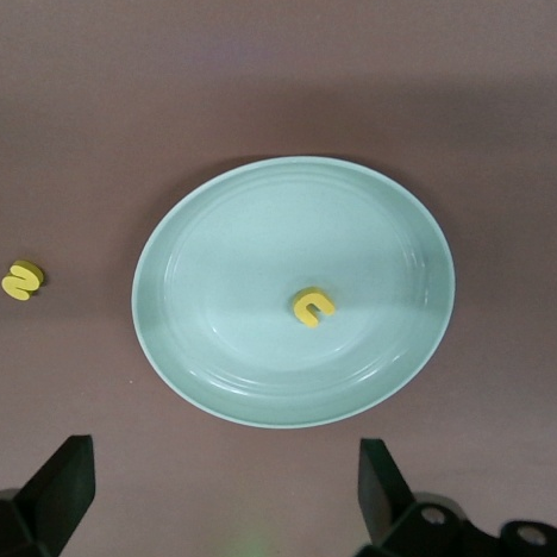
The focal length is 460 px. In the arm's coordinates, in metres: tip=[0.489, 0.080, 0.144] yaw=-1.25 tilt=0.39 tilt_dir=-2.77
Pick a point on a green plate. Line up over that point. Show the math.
Green plate: pixel (236, 243)
Where the gripper would land: (235, 266)
Offset right in the image ≈ 0.001 m
Offset up in the image ≈ 0.016 m
Image right, in the arm's axes = (cos(yaw), sin(yaw)) = (cos(-1.25), sin(-1.25)) = (0.315, -0.949)
Image up, in the arm's axes = (-sin(yaw), cos(yaw)) = (0.949, 0.315)
Move = offset right * image right + offset up * image up = 0.001 * (0.315, -0.949) + 0.016 * (0.949, 0.315) = (0.015, 0.004) m
Target = tip + move = (0.489, 0.080) + (0.015, 0.004) = (0.504, 0.084) m
Distance to move = sqrt(0.015^2 + 0.004^2) = 0.016 m
Lined up to begin with (within 0.02 m)? 0.016 < 0.02, so yes
